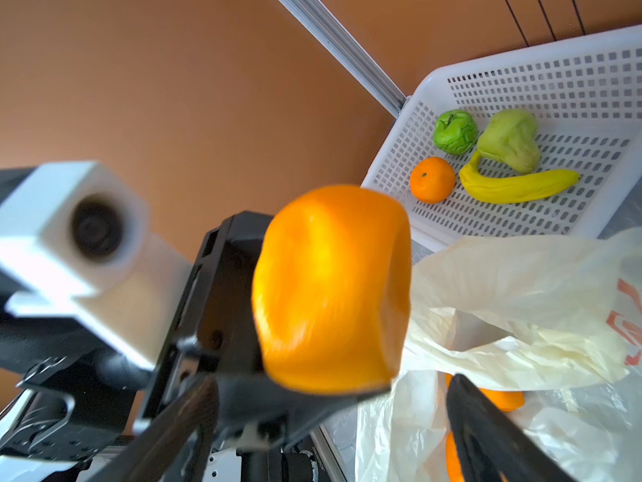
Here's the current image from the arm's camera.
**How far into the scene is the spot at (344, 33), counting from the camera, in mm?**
Roughly 622mm from the viewpoint.

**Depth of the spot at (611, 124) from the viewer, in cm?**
Depth: 30.5cm.

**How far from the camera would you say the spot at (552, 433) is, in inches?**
That's 10.3in.

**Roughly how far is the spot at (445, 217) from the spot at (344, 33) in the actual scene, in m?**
Looks like 0.476m.

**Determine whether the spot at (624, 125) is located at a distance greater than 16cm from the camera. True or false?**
true

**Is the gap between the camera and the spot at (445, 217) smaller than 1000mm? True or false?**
true

